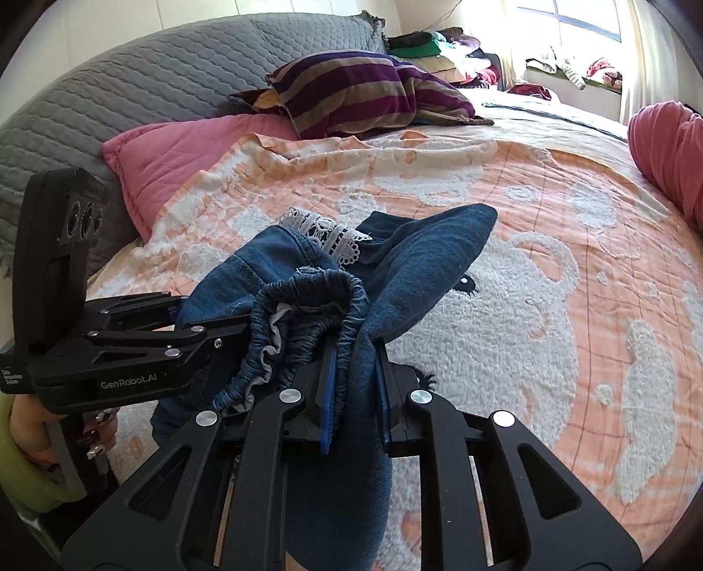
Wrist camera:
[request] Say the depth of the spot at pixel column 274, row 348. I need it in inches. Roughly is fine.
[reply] Approx. 5 inches.
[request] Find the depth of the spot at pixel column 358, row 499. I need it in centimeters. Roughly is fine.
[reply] Approx. 8 centimeters.
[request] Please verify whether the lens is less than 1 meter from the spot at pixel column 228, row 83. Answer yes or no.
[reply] Yes.
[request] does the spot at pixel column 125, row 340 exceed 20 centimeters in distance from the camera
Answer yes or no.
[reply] No.
